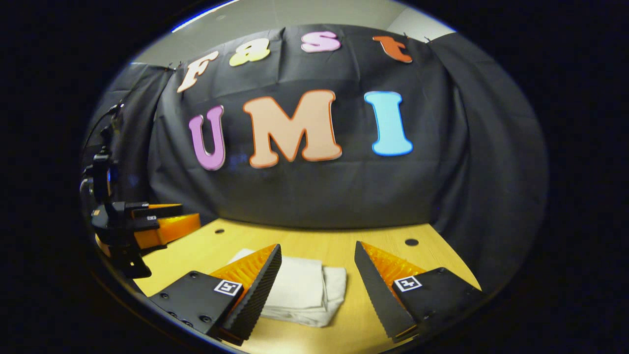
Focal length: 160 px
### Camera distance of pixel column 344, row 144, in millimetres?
about 582 mm

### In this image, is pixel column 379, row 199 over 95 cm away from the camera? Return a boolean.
false

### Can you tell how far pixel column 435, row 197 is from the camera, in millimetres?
about 533 mm

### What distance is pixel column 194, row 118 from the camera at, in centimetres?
about 60.2 cm

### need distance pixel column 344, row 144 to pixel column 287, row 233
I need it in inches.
about 19.0 in

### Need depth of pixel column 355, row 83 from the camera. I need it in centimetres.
about 52.4 cm

